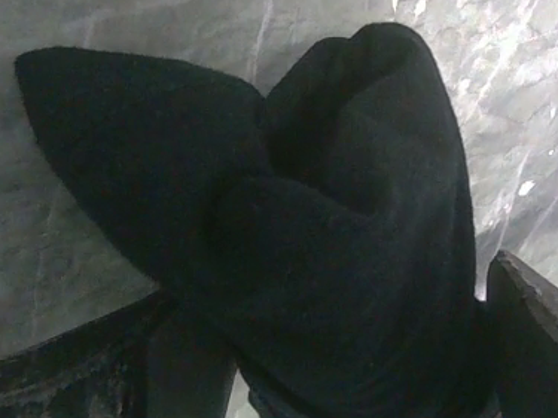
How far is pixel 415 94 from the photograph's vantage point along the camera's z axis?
0.112 m

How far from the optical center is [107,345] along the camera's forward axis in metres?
0.093

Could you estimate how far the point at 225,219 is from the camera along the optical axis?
0.100m

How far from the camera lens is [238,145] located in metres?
0.103

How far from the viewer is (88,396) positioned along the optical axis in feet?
0.268

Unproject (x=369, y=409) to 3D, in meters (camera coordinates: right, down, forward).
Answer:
(0.017, 0.037, 0.119)

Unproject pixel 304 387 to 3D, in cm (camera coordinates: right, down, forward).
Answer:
(0.5, 3.1, 11.3)

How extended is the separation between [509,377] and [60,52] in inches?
3.79

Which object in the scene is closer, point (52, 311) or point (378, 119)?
point (378, 119)

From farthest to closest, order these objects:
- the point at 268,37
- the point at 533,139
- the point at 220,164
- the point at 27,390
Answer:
1. the point at 533,139
2. the point at 268,37
3. the point at 220,164
4. the point at 27,390

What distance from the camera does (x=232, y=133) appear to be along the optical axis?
103 mm

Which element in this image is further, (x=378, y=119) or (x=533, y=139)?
(x=533, y=139)

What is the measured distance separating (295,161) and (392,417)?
5.2 centimetres

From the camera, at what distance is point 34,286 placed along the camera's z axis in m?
0.129

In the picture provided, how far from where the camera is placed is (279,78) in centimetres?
13.4

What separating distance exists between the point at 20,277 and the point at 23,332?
0.013 metres

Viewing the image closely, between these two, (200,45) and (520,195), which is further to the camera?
(520,195)

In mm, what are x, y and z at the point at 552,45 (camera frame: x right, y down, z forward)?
(83, -50, 182)

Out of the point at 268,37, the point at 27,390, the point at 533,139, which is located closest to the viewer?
the point at 27,390

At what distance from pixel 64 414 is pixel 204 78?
2.19 inches

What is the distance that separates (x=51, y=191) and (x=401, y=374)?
7.0 cm

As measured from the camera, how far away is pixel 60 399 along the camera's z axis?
0.246ft

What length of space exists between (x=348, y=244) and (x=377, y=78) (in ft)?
0.113
